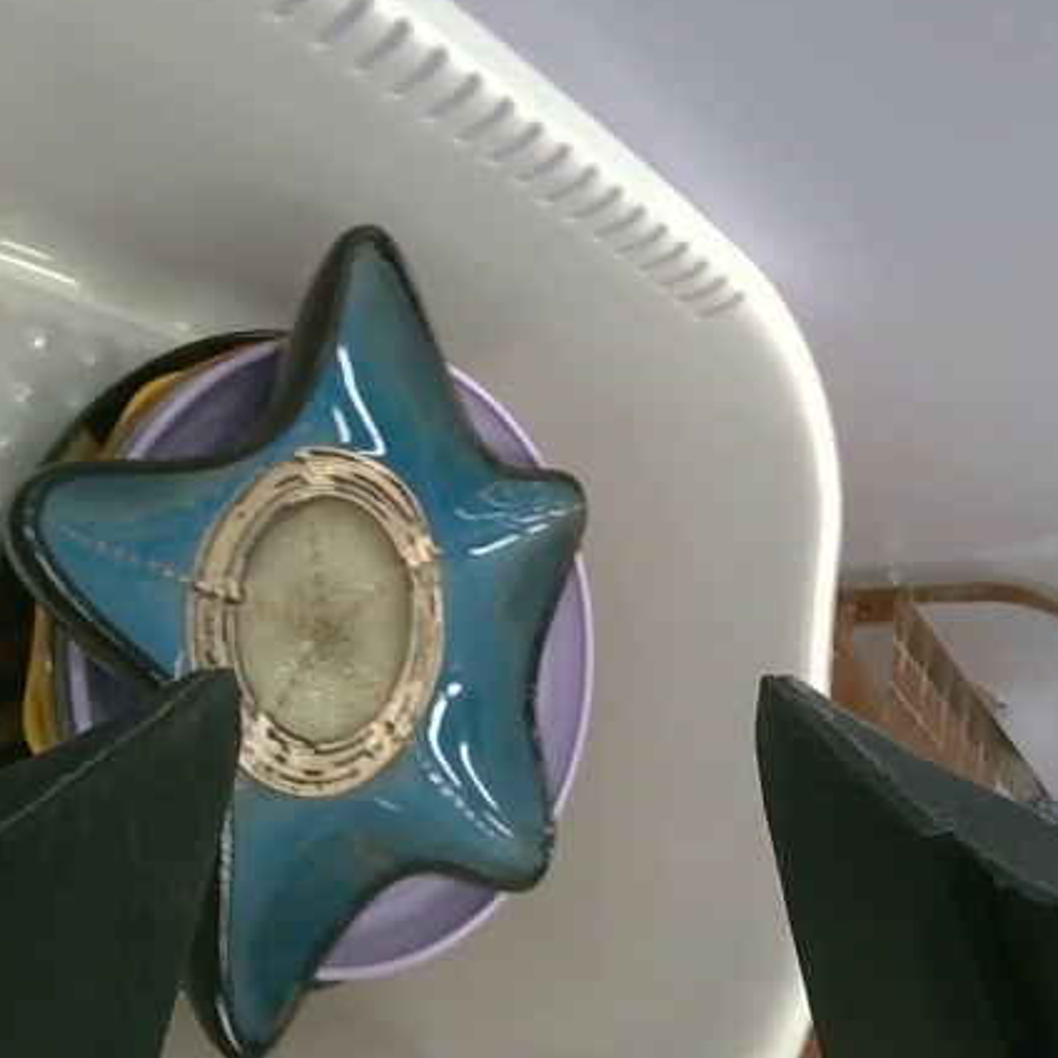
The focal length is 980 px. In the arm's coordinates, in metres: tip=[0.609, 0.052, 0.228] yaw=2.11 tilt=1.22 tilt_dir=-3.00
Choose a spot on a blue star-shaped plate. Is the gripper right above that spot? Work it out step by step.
Blue star-shaped plate: at (360, 560)
Where the gripper would land: (7, 706)
Offset right in the picture ~ 0.077 m
Offset up in the picture ~ 0.046 m
Picture right, in the arm's axes = (cos(yaw), sin(yaw)) = (cos(2.11), sin(2.11)) = (-0.513, 0.858)
Picture up, in the arm's axes = (-sin(yaw), cos(yaw)) = (-0.858, -0.513)
Move = offset right * picture right + offset up * picture up = 0.077 * (-0.513, 0.858) + 0.046 * (-0.858, -0.513) = (-0.079, 0.042) m
Goal = tip + move = (0.609, 0.052) + (-0.079, 0.042) = (0.530, 0.094) m
Distance to move = sqrt((-0.079)**2 + 0.042**2) = 0.089 m
Lined up (within 0.02 m)? 0.089 >= 0.02, so no
